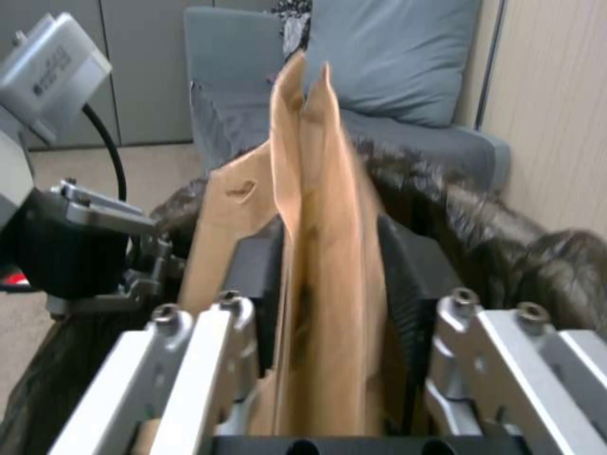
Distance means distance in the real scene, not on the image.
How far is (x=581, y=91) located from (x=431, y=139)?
1.136 feet

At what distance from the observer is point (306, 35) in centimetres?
157.2

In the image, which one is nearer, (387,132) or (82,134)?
(387,132)

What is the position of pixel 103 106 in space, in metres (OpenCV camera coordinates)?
(-1.019, -0.464, 1.569)

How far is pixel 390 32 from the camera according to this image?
0.996 meters

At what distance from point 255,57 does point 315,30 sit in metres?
0.542

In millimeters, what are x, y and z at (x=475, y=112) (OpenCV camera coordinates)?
(553, -276, 975)

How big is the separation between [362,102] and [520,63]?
0.442m

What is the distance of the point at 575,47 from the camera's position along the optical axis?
0.732 meters

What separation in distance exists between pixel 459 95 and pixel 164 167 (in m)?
1.271

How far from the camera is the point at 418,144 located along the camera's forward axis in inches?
30.06

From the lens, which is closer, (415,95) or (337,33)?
(415,95)

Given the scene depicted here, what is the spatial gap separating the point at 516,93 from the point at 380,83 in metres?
0.382

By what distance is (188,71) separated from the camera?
167.2 centimetres

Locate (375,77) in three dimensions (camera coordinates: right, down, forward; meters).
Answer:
(0.235, -0.364, 0.993)

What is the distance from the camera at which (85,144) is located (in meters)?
1.564

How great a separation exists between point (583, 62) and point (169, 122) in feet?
5.642

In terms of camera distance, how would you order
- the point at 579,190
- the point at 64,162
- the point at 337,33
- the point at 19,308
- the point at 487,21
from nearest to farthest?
the point at 19,308, the point at 579,190, the point at 487,21, the point at 337,33, the point at 64,162

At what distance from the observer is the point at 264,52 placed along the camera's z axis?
65.05 inches

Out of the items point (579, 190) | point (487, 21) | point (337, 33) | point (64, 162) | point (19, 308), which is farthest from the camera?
point (64, 162)

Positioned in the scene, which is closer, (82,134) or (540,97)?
(540,97)

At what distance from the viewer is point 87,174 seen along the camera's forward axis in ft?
4.371

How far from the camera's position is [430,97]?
3.017 ft
